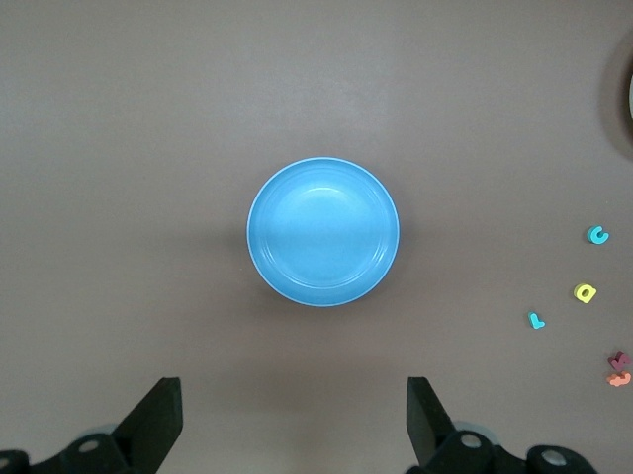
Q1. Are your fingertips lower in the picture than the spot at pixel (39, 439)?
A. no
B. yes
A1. A.

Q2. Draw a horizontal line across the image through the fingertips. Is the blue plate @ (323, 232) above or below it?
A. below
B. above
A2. B.

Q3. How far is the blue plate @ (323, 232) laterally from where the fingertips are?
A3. 0.6 in to the right

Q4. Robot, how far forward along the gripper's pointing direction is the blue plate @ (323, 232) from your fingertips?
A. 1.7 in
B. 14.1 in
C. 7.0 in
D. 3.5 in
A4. B.

